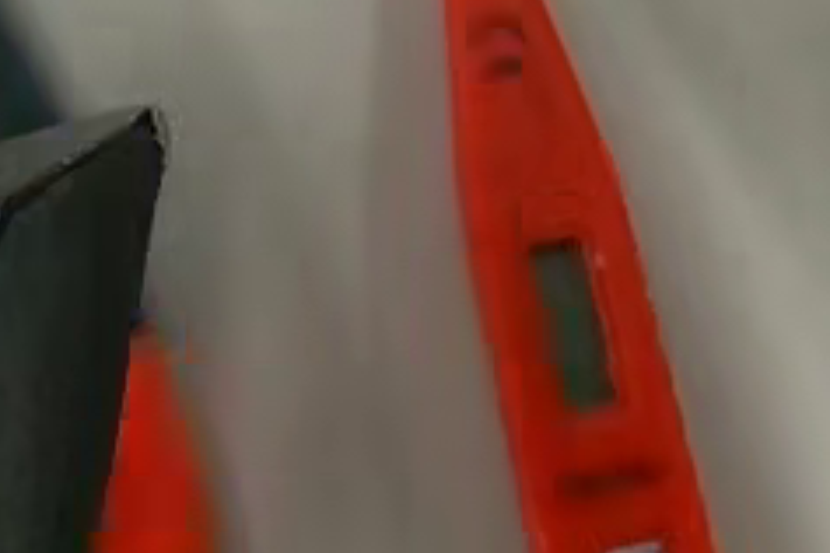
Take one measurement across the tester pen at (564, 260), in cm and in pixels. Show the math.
Real span ≈ 1.7 cm
Opposite edges: (473, 283), (636, 243)
Span in pixels = √((636 - 473)² + (283 - 243)²) = 168 px
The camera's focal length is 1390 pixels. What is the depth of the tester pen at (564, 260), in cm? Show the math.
Depth = focal length × real span / span in pixels = 1390 × 1.7 / 168 = 14.1 cm
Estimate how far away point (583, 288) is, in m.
0.135
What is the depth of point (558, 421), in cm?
13.1
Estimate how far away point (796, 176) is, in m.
0.150
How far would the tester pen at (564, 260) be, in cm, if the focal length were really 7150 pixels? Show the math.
Depth = focal length × real span / span in pixels = 7150 × 1.7 / 168 = 72.4 cm
